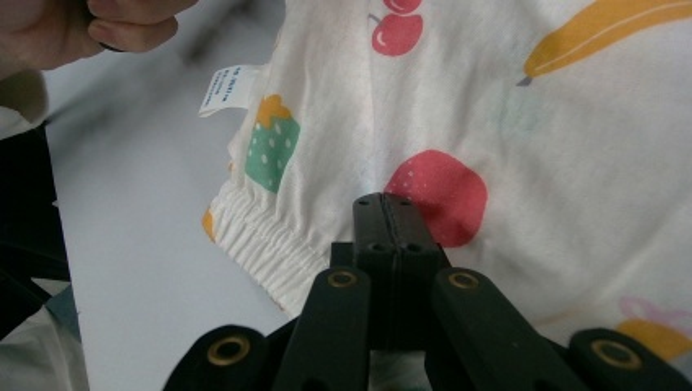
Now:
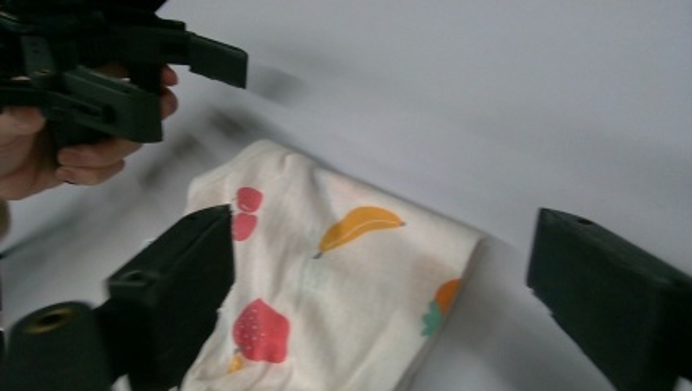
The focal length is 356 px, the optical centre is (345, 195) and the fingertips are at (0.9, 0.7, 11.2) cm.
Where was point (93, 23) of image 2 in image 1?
out of view
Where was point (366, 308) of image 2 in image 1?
[645, 159]
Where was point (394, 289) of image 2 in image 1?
out of view
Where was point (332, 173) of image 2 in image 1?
out of view
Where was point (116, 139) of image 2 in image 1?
out of view
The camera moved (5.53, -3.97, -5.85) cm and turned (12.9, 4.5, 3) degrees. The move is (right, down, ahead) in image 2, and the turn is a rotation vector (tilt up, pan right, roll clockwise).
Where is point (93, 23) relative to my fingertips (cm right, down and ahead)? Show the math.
Match in image 1: out of view, so can't triangulate
Depth by eye ≈ 20.5 cm
Right of the camera ≈ -14.7 cm
Down from the camera ≈ -10.0 cm
From the fingertips = (right, down, depth) - fingertips = (-14.7, -10.0, 20.5) - (0.9, 0.7, 11.2) = (-15.6, -10.7, 9.3) cm
Between the fingers? no
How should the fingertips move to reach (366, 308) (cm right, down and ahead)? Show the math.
Match in image 1: (645, 159)
Lens distortion: small
With the camera's turn undone = (645, 159) rotated by (-12.9, -4.5, -3) degrees = (599, 225)
Shift in x = 599 - 366 = 233 px
Pixels from centre = 599 - 345 = 254 px
Depth = (focal length · move right - pixels from centre · move ahead) / shift = (356 · 5.53 - 254 · (-5.85)) / 233 = (1968.68 - (-1485.9)) / 233 = 3454.58 / 233 = 14.8 cm
Right of the camera = (x - centre x) · depth / focal length = (366 - 345) · 14.8 / 356 = 0.9 cm
Down from the camera = (y - centre y) · depth / focal length = (308 - 195) · 14.8 / 356 = 4.7 cm
From the fingertips = (right, down, depth) - fingertips = (0.9, 4.7, 14.8) - (0.9, 0.7, 11.2) = (0.0, 4.0, 3.6) cm
Between the fingers? no
